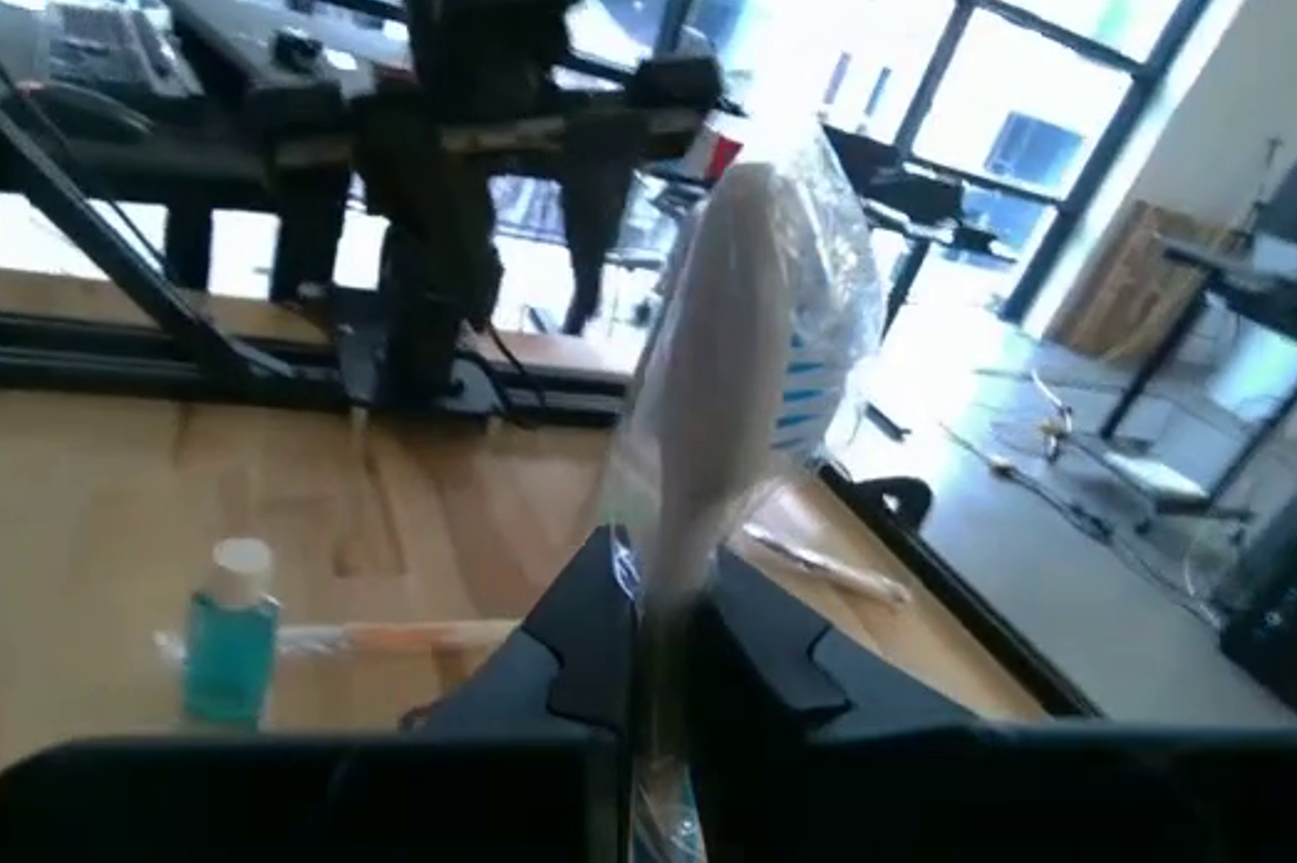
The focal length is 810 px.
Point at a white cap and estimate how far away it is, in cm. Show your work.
Position in the image: (244, 556)
Edge pixels: (239, 539), (239, 608)
Apparent size = 608 - 539 = 69 px
Actual size ~ 2.8 cm
Depth = focal length * actual size / apparent size = 810 * 2.8 / 69 = 32.9 cm
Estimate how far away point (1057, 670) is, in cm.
55.0
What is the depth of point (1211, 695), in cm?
224.1
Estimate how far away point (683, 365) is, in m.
0.08
